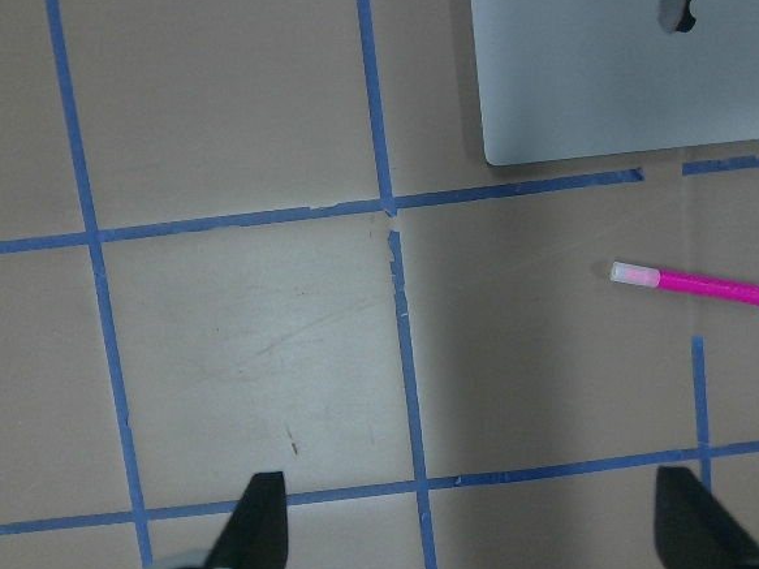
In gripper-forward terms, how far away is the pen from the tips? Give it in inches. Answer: The axial distance from the jaws to the pen is 12.8 inches.
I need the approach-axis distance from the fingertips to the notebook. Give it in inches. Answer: Along the tool axis, the notebook sits beyond the tool tip by 12.8 inches.
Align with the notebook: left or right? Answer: The notebook lies to the gripper's right.
